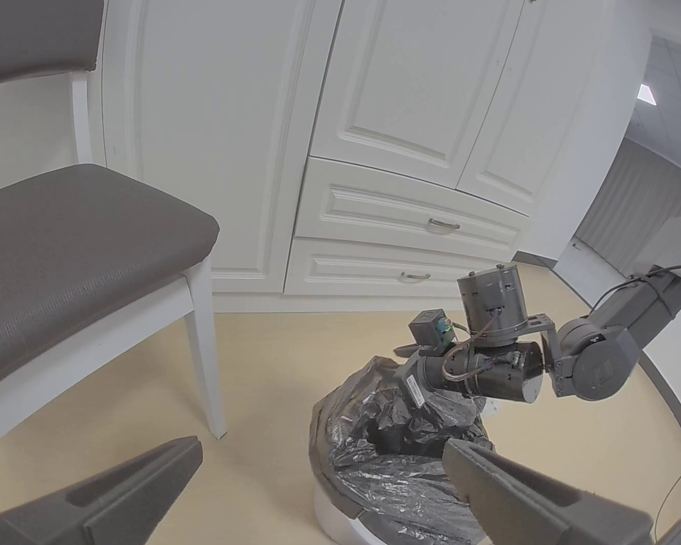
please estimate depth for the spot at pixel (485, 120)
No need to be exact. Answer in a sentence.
Its depth is about 59 cm.
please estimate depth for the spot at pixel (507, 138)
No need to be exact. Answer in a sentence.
Its depth is about 63 cm.
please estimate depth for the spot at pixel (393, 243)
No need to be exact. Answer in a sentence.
Its depth is about 72 cm.
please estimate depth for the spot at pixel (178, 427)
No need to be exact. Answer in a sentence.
Its depth is about 41 cm.
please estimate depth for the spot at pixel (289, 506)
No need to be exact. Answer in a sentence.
Its depth is about 36 cm.
